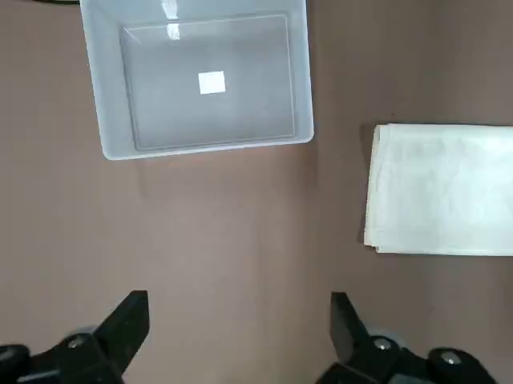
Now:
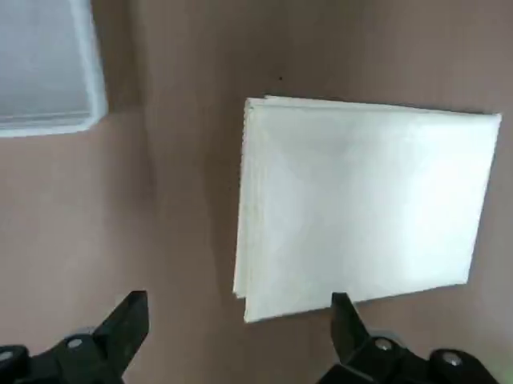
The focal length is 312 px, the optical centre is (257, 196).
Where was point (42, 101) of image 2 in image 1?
[274, 129]
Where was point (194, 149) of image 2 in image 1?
[344, 152]
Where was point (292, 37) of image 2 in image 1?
[402, 89]
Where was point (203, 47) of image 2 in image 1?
[351, 99]
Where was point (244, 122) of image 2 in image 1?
[372, 138]
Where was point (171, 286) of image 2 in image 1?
[326, 230]
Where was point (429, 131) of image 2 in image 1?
[500, 140]
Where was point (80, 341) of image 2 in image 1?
on the gripper
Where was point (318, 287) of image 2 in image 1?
[418, 242]
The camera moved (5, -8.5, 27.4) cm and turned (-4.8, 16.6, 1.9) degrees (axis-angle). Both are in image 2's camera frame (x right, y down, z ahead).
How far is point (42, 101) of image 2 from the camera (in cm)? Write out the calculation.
Match in image 1: (274, 129)
Lens distortion: small
With the camera's turn undone = (274, 129) rotated by (4.8, -16.6, -1.9) degrees = (179, 100)
Shift in x = 179 - 42 = 137 px
Pixels from centre = 179 - 257 = -78 px
Depth = (focal length × move right - pixels from centre × move ahead) / shift = (312 × 5 - (-78) × 27.4) / 137 = (1560 - (-2137.2)) / 137 = 3697.2 / 137 = 27.0 cm
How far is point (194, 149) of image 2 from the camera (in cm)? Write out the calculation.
Match in image 1: (344, 152)
Lens distortion: small
With the camera's turn undone = (344, 152) rotated by (4.8, -16.6, -1.9) degrees = (250, 126)
Shift in x = 250 - 194 = 56 px
Pixels from centre = 250 - 257 = -7 px
Depth = (focal length × move right - pixels from centre × move ahead) / shift = (312 × 5 - (-7) × 27.4) / 56 = (1560 - (-191.8)) / 56 = 1751.8 / 56 = 31.3 cm
